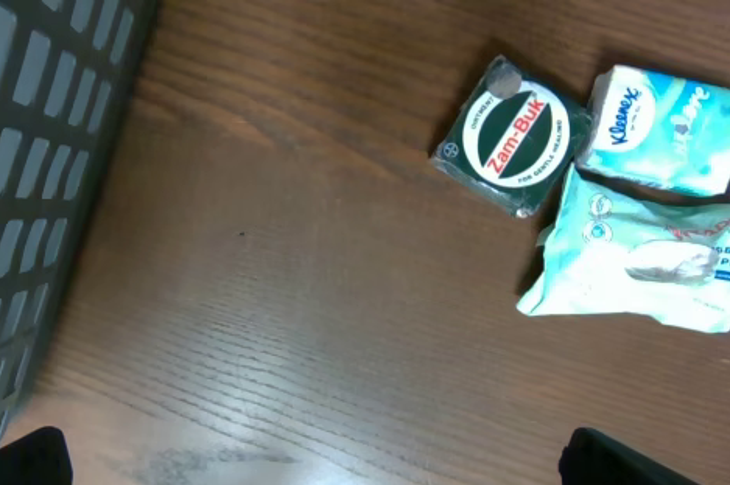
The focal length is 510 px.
> Fill the blank with left or right so the sentence is incorrect for the camera view: 'The gripper is not to the ___ of the Kleenex pack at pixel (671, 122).'
1) right 2) left
2) left
> With pixel x growing to the right, is the Kleenex pack's x-coordinate larger or smaller than the gripper's in the camera image?
1) smaller 2) larger
2) larger
